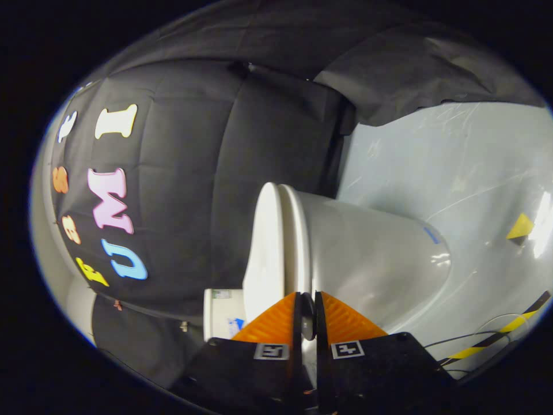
For this image, determine the depth of the surface at (400, 126). Reply in plain English. The surface at (400, 126) appears at a camera distance of 48.1cm.
How far back from the lens is the surface at (324, 83)? Reply in plain English. Relative to the camera, the surface at (324, 83) sits at a depth of 54.7cm.
am i right that the surface at (273, 152) is further from camera than the surface at (444, 204) yes
i need the depth for the pale floor @ (453, 161)
Reply in plain English. The range from the camera to the pale floor @ (453, 161) is 30.9cm.
Does the surface at (330, 100) or the surface at (386, 90) sit farther from the camera? Reply in plain English. Of the surface at (330, 100) and the surface at (386, 90), the more remote from the camera is the surface at (330, 100).
Give the depth of the surface at (184, 199) relative to the camera. Reply in plain English. From the look of it, the surface at (184, 199) is 71.1cm from the camera.
